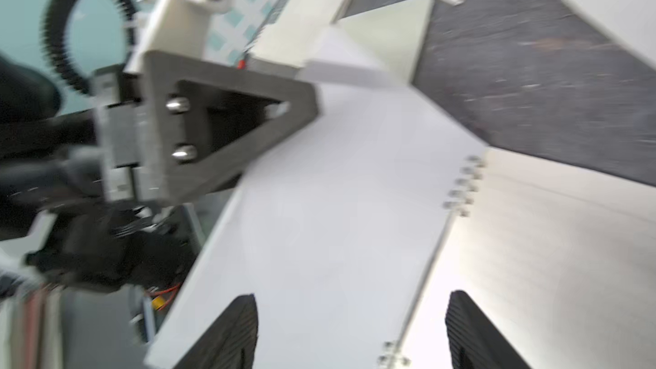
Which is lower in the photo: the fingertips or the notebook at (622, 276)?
The fingertips are lower in the photo.
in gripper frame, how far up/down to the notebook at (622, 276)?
You'd move 52 mm down.
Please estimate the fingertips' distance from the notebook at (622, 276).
That's about 176 mm.
